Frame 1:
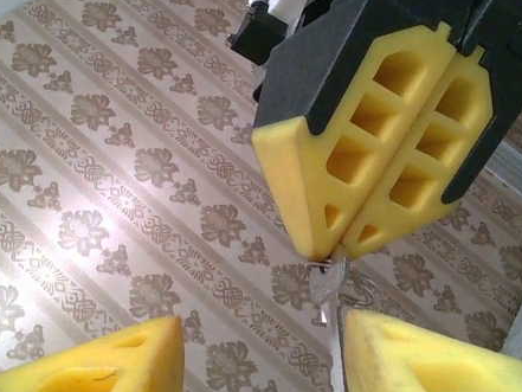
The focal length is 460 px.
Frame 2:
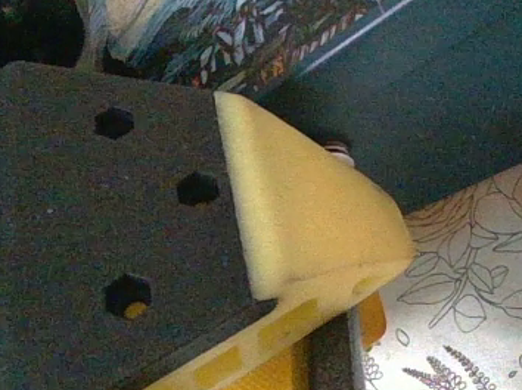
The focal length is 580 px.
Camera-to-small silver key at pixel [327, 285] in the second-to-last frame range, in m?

0.12

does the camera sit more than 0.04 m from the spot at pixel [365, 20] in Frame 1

Yes.

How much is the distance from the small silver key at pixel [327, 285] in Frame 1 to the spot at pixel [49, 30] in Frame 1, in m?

0.79

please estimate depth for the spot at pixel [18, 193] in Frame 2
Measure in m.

0.08

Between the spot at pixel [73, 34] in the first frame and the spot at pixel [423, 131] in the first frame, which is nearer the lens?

spot at pixel [423, 131] in the first frame

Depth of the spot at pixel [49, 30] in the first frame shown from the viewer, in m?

0.75

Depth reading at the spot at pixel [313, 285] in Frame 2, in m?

0.08

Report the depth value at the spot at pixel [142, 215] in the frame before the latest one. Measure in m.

0.67

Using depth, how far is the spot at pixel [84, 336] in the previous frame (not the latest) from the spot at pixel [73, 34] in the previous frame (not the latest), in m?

0.49

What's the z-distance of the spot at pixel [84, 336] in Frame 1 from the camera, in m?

0.59

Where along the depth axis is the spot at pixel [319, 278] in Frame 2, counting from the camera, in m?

0.08

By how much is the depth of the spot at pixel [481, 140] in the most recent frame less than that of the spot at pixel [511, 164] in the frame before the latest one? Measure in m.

0.68

